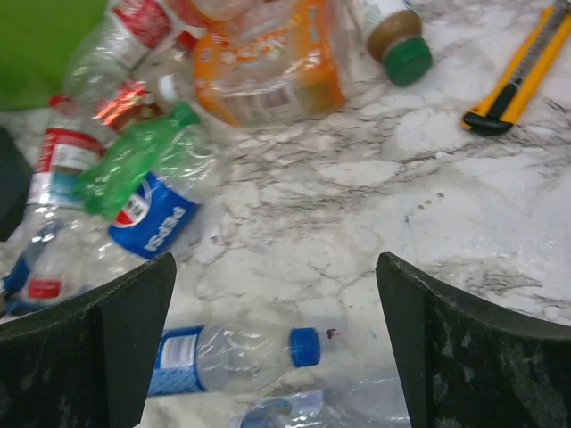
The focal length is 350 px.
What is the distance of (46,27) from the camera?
42.4 cm

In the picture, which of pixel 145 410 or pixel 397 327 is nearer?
pixel 397 327

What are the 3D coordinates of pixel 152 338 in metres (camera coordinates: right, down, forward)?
(-0.049, 0.043, 0.124)

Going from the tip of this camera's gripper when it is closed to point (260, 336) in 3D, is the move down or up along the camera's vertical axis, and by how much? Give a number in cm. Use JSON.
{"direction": "down", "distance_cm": 7.9}

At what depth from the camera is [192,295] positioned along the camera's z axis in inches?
14.41

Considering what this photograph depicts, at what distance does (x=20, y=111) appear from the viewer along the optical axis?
528mm

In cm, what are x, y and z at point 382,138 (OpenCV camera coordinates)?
(8.9, -7.4, 33.2)

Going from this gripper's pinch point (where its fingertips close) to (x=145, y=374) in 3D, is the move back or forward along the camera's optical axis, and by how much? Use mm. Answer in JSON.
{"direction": "back", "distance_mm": 30}

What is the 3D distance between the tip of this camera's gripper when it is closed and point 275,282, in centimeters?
19.4

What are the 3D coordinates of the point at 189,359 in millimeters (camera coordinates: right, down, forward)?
(-81, 118, 287)

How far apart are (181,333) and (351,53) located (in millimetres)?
321

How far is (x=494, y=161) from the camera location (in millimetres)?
295

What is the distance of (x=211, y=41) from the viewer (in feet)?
1.11

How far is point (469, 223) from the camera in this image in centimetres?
29.1

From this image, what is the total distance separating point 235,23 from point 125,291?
0.31 meters

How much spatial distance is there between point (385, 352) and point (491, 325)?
243 mm

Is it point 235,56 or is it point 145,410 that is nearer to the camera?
point 235,56

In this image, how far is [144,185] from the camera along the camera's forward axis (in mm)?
342

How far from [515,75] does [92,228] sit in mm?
475

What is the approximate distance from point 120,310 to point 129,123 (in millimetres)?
335

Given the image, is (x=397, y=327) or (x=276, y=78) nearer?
(x=397, y=327)

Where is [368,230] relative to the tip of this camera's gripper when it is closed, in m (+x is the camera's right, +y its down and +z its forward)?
(0.079, -0.007, 0.169)

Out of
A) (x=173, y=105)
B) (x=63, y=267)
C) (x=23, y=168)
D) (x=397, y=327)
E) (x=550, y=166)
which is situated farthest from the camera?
(x=23, y=168)

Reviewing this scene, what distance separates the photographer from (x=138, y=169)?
1.180 feet

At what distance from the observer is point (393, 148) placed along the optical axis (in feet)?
1.07

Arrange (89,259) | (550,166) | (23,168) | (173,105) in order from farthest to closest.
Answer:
(23,168) > (173,105) > (89,259) > (550,166)

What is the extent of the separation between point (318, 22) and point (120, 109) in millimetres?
230
